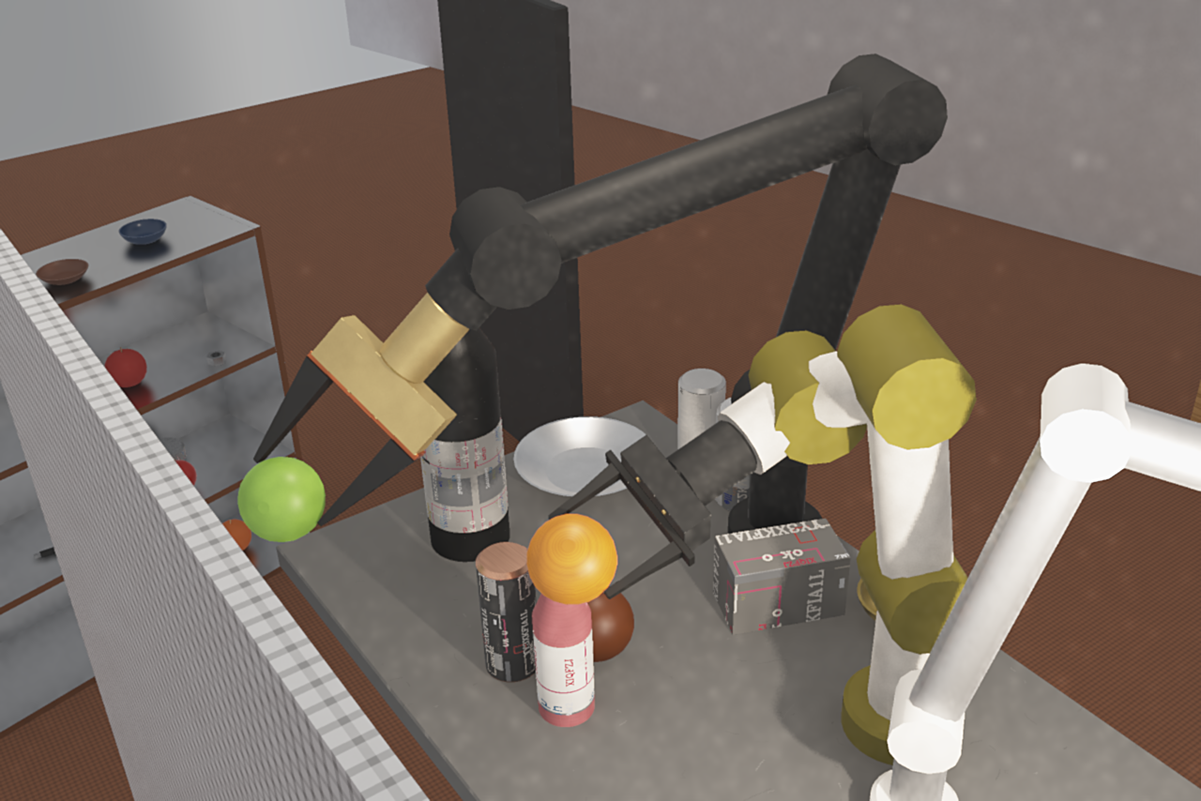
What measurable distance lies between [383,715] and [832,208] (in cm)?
161.2

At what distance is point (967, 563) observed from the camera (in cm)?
277.7

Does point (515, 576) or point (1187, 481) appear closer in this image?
point (1187, 481)

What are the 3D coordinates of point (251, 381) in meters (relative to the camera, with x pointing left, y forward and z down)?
(0.749, 2.720, -0.041)

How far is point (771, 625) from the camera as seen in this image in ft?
4.142

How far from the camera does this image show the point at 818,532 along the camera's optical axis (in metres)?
1.274

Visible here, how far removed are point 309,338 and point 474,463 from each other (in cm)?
254.8

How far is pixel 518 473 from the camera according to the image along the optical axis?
150.7 cm

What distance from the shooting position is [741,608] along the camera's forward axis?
4.074ft

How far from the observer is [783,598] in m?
1.248

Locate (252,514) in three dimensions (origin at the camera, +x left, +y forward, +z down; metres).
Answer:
(0.309, 1.126, 0.101)

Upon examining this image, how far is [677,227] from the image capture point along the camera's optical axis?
14.245 feet

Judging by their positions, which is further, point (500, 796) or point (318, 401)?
point (318, 401)

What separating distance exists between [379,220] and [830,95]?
348.6 cm

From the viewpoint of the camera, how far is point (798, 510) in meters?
1.331

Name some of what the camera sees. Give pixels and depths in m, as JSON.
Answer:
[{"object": "box", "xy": [781, 576], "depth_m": 1.232}]

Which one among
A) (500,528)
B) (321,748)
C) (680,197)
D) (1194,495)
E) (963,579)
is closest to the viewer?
(321,748)

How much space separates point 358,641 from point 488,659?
14.8cm
